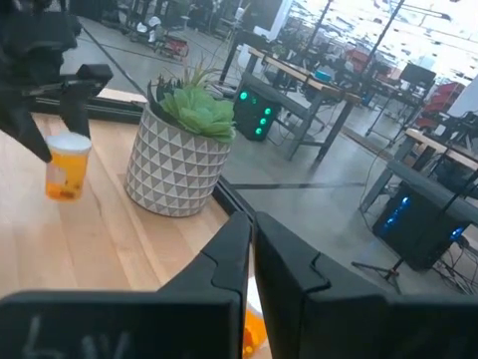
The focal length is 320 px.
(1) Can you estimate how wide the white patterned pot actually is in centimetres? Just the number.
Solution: 12.3
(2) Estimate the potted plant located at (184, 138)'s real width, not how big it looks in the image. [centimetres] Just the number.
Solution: 12.0
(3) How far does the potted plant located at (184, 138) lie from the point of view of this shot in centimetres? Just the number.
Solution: 39.7
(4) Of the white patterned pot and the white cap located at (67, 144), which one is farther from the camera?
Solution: white patterned pot
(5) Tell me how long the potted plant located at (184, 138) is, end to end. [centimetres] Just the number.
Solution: 20.8
